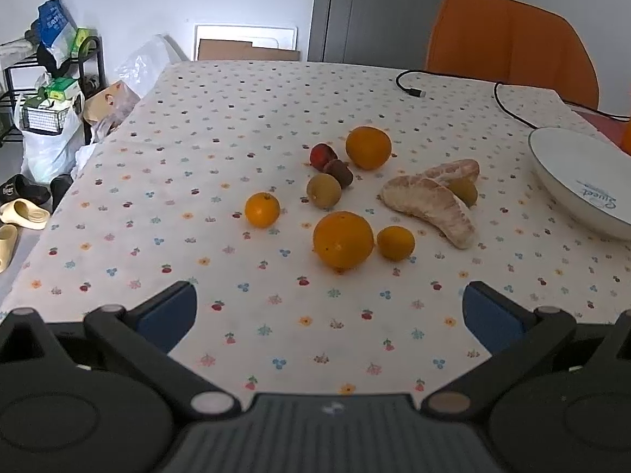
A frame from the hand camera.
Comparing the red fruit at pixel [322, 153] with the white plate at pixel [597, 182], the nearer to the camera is the red fruit.
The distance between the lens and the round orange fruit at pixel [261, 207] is 28 centimeters.
